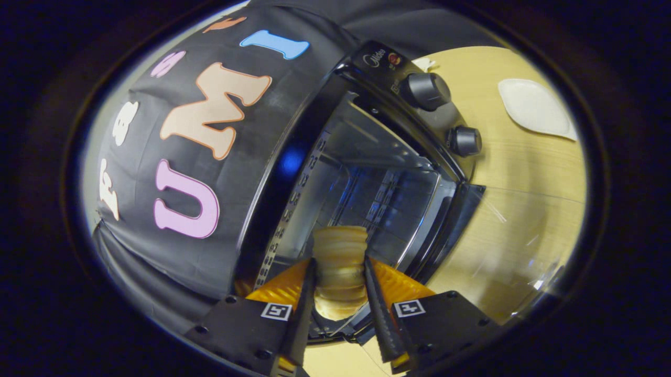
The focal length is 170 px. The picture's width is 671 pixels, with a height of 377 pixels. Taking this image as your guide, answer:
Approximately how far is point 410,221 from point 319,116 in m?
0.174

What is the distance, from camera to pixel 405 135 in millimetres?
116

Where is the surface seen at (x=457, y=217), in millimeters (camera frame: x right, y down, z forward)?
(122, 26, 147)

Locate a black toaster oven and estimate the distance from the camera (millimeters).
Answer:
[367,68], 75 millimeters

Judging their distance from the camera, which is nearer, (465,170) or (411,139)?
(411,139)

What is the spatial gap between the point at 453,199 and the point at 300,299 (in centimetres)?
17.2

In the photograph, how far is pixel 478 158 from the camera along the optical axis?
166 mm

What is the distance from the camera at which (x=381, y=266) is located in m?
0.120

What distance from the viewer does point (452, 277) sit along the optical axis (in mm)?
141

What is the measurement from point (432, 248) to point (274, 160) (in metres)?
0.169

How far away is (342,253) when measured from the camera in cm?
12.5

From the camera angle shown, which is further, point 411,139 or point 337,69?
point 411,139

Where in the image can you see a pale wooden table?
(529,209)

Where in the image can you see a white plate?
(534, 107)

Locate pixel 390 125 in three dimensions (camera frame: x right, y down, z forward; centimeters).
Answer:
(3.6, -5.7, 11.0)

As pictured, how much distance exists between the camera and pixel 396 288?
86 mm

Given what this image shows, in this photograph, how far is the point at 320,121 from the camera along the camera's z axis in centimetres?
8.0

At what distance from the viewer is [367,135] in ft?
0.479

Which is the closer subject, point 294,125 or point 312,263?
point 294,125

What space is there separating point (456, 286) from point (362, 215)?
0.184 meters
